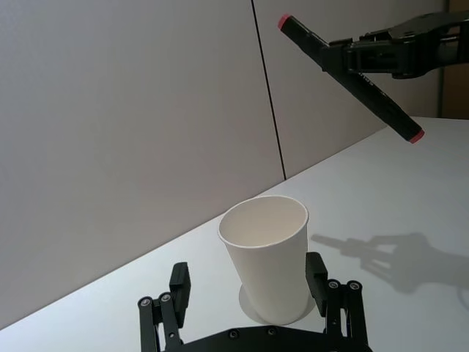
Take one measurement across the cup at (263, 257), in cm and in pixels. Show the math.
Real size ≈ 12.6 cm
Edge pixels: (262, 197), (265, 320)
Size in pixels = √((265 − 262)² + (320 − 197)²) = 123 px
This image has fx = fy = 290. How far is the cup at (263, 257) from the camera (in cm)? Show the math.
Depth = focal length × real size / size in pixels = 290 × 12.6 / 123 = 29.7 cm
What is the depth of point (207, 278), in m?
0.38
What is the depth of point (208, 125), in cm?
46.7
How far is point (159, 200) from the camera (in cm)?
45.4
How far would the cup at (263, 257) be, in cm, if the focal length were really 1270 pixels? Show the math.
Depth = focal length × real size / size in pixels = 1270 × 12.6 / 123 = 130.1 cm
